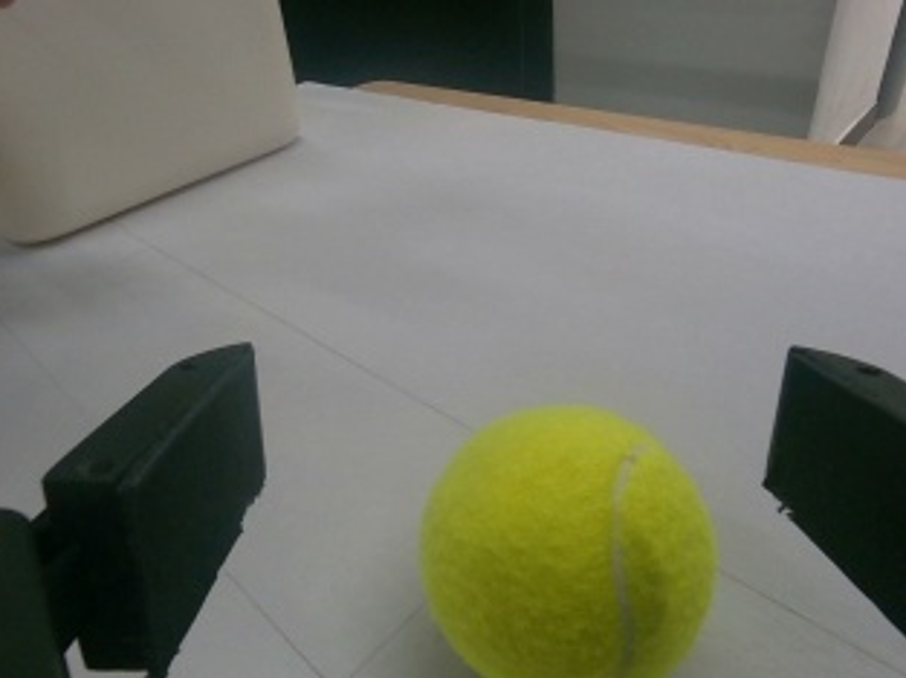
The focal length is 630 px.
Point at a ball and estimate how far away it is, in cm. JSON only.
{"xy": [568, 549], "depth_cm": 11.9}
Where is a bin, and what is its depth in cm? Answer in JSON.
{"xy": [94, 108], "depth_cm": 38.5}
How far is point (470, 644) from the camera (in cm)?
13.1
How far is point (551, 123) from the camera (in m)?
0.503
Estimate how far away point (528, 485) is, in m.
0.127
